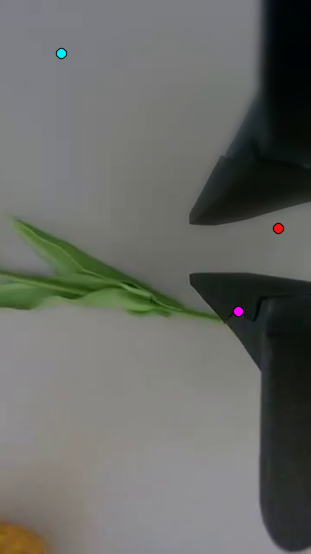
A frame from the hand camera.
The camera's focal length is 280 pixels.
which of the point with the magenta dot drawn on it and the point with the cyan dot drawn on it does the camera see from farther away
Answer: point with the cyan dot drawn on it
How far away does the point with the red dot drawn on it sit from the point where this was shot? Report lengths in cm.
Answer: 15.6
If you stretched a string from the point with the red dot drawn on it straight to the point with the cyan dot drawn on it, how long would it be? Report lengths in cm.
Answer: 15.7
